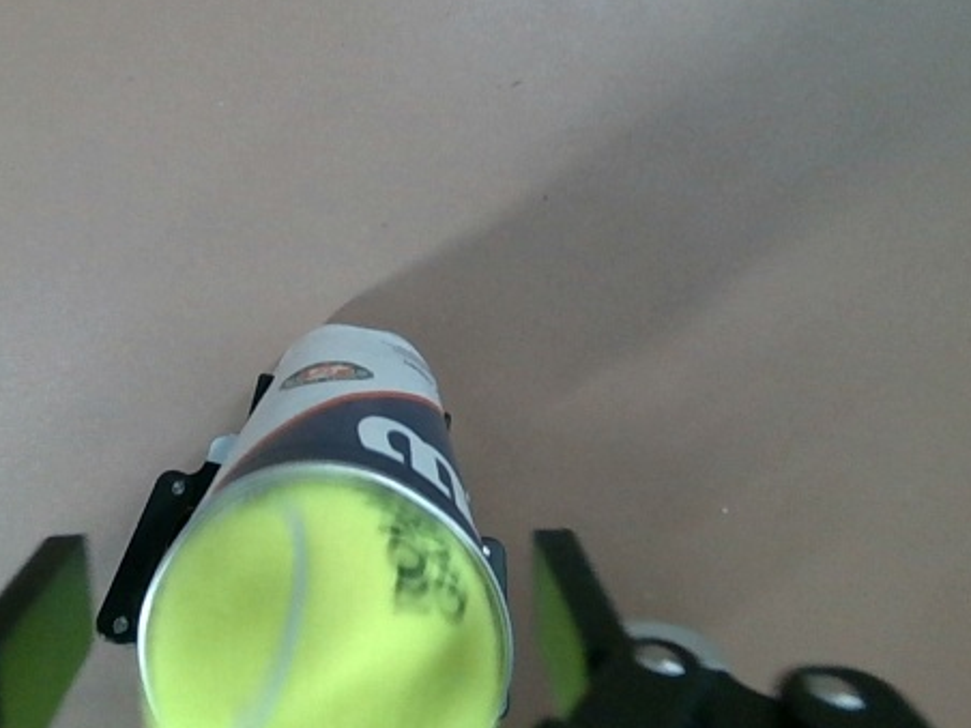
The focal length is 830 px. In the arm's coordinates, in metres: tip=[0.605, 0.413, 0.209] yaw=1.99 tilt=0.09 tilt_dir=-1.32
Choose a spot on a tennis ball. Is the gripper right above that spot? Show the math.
Tennis ball: pixel (325, 634)
Spot straight below the gripper: (311, 552)
Error right in the picture: about 0.004 m
Error up in the picture: about -0.007 m
Picture right, in the arm's axes = (cos(yaw), sin(yaw)) = (cos(1.99), sin(1.99)) = (-0.407, 0.913)
Picture up, in the arm's axes = (-sin(yaw), cos(yaw)) = (-0.913, -0.407)
Move = error right * picture right + error up * picture up = 0.004 * (-0.407, 0.913) + (-0.007) * (-0.913, -0.407) = (0.005, 0.007) m
Target = tip + move = (0.605, 0.413) + (0.005, 0.007) = (0.610, 0.420) m
Length of the move = sqrt(0.005^2 + 0.007^2) = 0.009 m
Lined up (within 0.02 m)? 0.009 < 0.02, so yes
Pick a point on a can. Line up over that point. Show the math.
Can: pixel (366, 452)
Spot straight below the gripper: (311, 552)
Error right in the picture: about 0.008 m
Error up in the picture: about 0.011 m
Picture right, in the arm's axes = (cos(yaw), sin(yaw)) = (cos(1.99), sin(1.99)) = (-0.407, 0.913)
Picture up, in the arm's axes = (-sin(yaw), cos(yaw)) = (-0.913, -0.407)
Move = error right * picture right + error up * picture up = 0.008 * (-0.407, 0.913) + 0.011 * (-0.913, -0.407) = (-0.013, 0.003) m
Target = tip + move = (0.605, 0.413) + (-0.013, 0.003) = (0.592, 0.416) m
Length of the move = sqrt((-0.013)^2 + 0.003^2) = 0.013 m
Lined up to begin with (within 0.02 m)? 0.013 < 0.02, so yes
